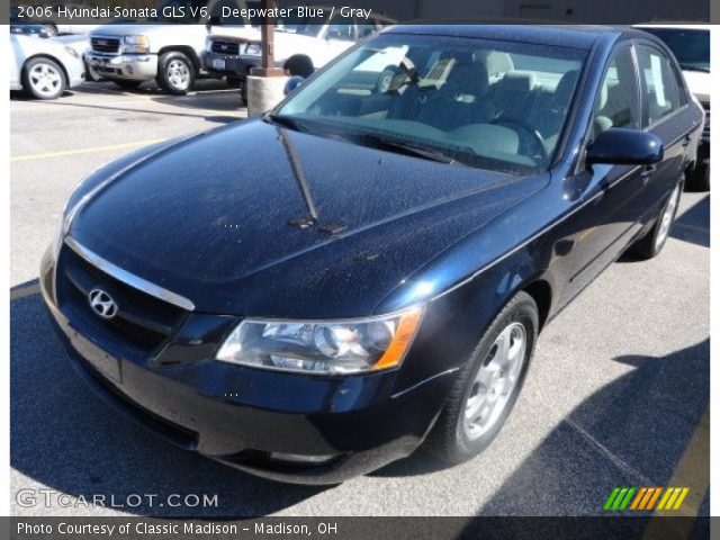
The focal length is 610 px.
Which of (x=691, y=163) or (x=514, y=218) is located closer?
(x=514, y=218)

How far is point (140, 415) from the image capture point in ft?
6.98

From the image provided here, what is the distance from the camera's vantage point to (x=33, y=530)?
2107mm

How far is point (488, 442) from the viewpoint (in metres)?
2.59

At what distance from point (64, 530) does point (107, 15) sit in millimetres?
16070

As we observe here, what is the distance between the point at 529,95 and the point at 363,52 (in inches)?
46.2

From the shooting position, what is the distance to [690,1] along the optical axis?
62.1 ft

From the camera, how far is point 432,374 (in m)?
2.02

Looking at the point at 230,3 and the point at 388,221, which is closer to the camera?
the point at 388,221

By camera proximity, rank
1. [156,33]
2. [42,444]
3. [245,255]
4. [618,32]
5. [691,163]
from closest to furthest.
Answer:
[245,255], [42,444], [618,32], [691,163], [156,33]

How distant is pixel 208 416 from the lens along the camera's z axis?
1.90m

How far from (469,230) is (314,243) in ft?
1.87

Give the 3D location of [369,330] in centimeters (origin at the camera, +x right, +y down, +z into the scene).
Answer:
(3, 19, 189)

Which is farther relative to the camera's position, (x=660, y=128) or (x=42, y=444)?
(x=660, y=128)

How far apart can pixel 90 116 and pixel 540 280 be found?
8401mm

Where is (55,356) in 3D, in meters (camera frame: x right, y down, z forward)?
(-1.49, 0.42, 2.97)

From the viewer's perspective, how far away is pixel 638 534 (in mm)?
2295

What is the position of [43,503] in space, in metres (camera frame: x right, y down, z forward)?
(-1.14, 0.84, 2.19)

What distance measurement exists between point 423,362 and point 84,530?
131cm

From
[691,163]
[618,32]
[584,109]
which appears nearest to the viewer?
[584,109]

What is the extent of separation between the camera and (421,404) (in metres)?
2.02

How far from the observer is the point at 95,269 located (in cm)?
216

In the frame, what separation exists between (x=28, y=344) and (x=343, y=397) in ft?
6.60
